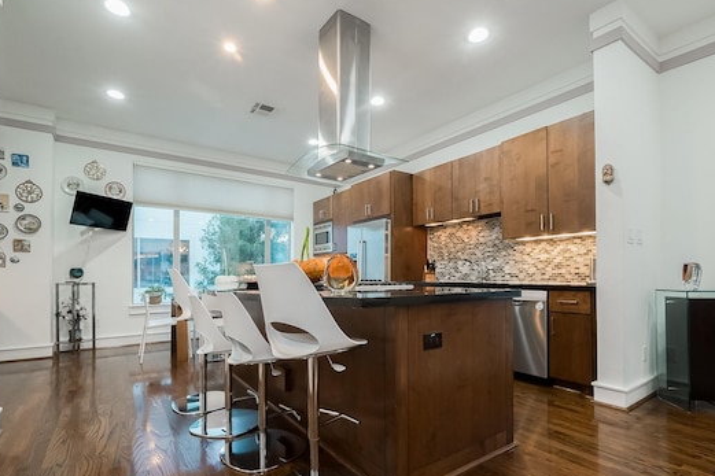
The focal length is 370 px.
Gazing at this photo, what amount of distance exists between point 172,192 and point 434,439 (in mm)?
5250

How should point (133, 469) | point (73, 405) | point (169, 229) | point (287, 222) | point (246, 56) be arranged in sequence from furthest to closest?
point (287, 222)
point (169, 229)
point (246, 56)
point (73, 405)
point (133, 469)

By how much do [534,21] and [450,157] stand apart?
2.20m

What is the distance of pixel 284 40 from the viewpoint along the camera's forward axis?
312cm

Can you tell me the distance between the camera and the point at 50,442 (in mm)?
2098

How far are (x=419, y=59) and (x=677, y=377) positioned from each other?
329 cm

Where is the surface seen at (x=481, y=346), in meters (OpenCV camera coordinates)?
(0.63, 0.56, 1.92)

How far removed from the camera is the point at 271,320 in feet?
4.72

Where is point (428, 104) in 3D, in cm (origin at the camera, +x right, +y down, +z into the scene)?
(84, -157, 441)

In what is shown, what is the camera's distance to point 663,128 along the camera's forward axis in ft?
10.4

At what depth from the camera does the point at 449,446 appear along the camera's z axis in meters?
1.76

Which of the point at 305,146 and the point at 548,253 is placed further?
the point at 305,146

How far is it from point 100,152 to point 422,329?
528 centimetres

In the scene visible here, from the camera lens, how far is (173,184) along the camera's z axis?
5.59m

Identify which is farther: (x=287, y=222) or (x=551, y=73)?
(x=287, y=222)

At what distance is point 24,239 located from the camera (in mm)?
4345

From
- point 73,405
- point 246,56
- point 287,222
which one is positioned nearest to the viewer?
point 73,405

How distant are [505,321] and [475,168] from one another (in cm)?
263

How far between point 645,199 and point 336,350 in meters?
2.88

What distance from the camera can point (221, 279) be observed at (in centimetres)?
374

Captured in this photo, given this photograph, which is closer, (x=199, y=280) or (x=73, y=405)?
(x=73, y=405)

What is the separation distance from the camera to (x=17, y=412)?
8.41 feet

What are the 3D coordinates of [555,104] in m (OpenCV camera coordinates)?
(2.03, -1.37, 3.86)
